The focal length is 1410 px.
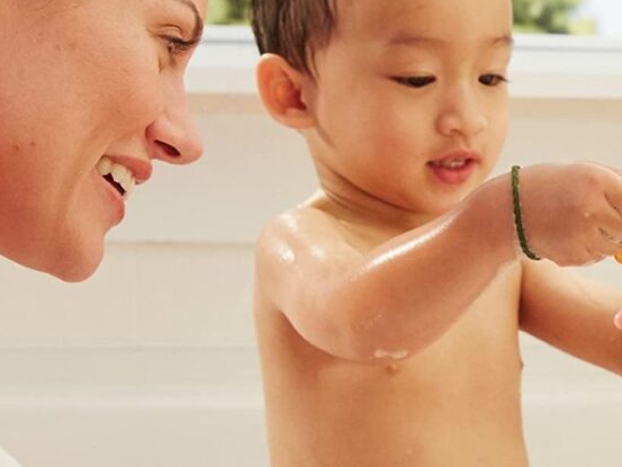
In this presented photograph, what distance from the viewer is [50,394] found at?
1.55 metres

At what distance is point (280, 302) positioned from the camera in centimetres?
119

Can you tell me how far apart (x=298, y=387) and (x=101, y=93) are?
462mm

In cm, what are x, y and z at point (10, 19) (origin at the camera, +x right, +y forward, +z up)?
(-17, 80, 12)

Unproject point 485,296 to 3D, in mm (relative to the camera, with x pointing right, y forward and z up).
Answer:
(161, 1298, -58)

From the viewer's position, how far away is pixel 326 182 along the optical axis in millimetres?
1297

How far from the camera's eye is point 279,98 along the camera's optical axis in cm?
130

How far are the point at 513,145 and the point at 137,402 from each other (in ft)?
1.75

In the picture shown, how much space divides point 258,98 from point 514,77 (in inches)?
11.8

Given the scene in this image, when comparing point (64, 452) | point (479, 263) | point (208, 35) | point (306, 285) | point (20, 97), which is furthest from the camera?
point (208, 35)

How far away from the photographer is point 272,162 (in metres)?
1.65

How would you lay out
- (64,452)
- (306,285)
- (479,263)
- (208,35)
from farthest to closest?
1. (208,35)
2. (64,452)
3. (306,285)
4. (479,263)

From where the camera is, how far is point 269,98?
1297 millimetres

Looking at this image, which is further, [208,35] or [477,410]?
[208,35]

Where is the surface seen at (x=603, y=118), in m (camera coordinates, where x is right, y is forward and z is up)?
(0.35, 1.67, 0.14)

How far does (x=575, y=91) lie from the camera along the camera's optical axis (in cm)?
164

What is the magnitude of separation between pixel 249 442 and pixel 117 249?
28 cm

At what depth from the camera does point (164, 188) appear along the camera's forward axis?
1630mm

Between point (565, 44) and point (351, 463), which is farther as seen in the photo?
point (565, 44)

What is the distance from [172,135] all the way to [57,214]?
100 millimetres

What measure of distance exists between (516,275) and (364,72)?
0.26 metres

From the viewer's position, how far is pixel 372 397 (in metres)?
1.21

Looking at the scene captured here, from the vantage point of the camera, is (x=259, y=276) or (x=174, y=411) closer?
(x=259, y=276)
